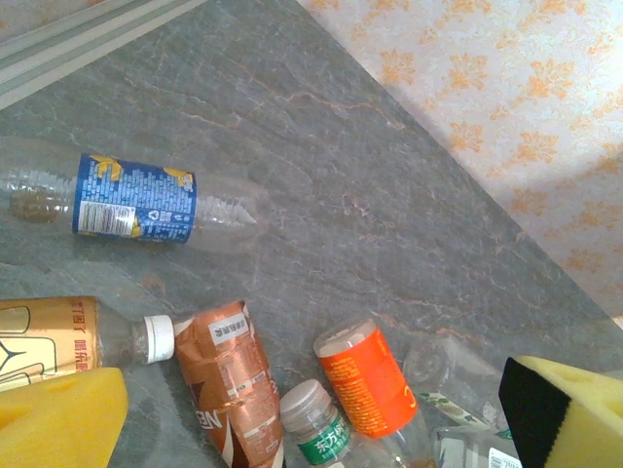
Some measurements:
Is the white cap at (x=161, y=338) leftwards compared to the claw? yep
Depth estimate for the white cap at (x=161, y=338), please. approx. 24.6cm
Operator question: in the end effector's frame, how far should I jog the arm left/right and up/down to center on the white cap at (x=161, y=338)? 9.7cm to the left / 9.5cm down
